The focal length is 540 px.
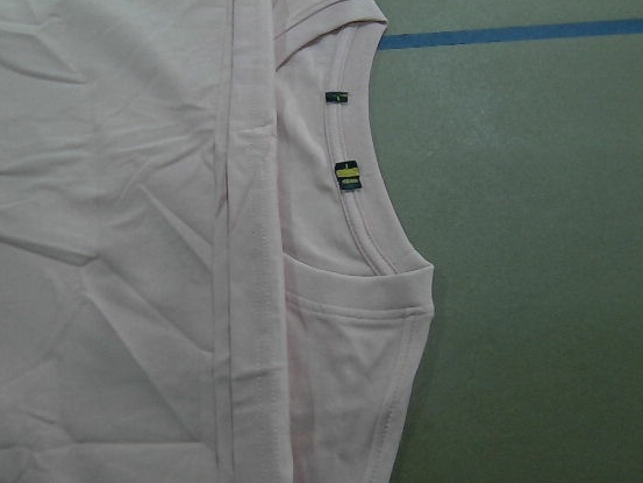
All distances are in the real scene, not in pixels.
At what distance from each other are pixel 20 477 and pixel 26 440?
0.051 feet

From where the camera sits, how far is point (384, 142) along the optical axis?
289mm

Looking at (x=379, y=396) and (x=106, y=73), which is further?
(x=106, y=73)

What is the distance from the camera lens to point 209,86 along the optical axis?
30.8cm

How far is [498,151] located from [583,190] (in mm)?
45

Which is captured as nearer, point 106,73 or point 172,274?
point 172,274

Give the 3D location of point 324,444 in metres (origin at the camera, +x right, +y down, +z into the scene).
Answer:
(0.001, 0.088, 0.235)

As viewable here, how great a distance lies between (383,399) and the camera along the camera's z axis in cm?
24.0

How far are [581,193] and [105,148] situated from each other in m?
0.25

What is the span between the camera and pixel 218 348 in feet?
0.83

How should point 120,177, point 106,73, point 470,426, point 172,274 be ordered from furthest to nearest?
point 106,73 → point 120,177 → point 172,274 → point 470,426

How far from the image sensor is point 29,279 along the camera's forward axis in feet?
0.89

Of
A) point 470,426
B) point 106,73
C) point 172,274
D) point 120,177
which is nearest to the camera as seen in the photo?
point 470,426

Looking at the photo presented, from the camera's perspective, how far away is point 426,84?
0.30 meters

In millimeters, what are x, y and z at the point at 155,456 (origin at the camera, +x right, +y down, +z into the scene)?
(-74, 95, 237)

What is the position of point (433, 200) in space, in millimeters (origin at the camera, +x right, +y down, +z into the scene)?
(57, -21, 275)

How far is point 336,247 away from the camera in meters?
0.27

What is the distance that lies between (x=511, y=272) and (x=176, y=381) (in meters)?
0.17

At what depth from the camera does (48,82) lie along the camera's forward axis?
31.8 centimetres

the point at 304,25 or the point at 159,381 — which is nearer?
the point at 159,381

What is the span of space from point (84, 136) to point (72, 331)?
112 mm

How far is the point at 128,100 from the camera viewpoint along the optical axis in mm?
309
